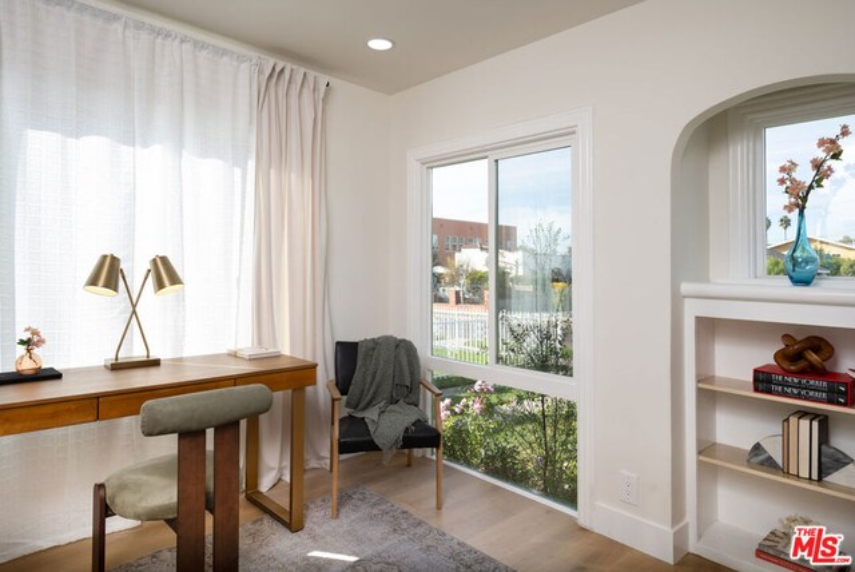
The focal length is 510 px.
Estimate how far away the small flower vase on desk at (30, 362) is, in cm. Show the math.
Edges: (14, 363), (42, 363)
Actual size ≈ 12.1 cm
Size in the image = 42 - 14 = 28 px
Distance from the camera = focal length * actual size / size in the image = 510 * 12.1 / 28 = 220.4 cm
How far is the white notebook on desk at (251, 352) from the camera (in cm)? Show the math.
Edges: (227, 353), (282, 353)
Actual size ≈ 30.1 cm
Size in the image = 282 - 227 = 55 px
Distance from the camera = focal length * actual size / size in the image = 510 * 30.1 / 55 = 279.1 cm
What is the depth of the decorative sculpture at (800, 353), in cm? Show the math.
Edges: (774, 352), (833, 357)
Actual size ≈ 25.2 cm
Size in the image = sqrt((833 - 774)^2 + (357 - 352)^2) = 59 px
Distance from the camera = focal length * actual size / size in the image = 510 * 25.2 / 59 = 217.8 cm
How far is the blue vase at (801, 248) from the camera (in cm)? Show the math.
Edges: (801, 209), (801, 286)
Actual size ≈ 33.2 cm
Size in the image = 286 - 209 = 77 px
Distance from the camera = focal length * actual size / size in the image = 510 * 33.2 / 77 = 219.9 cm
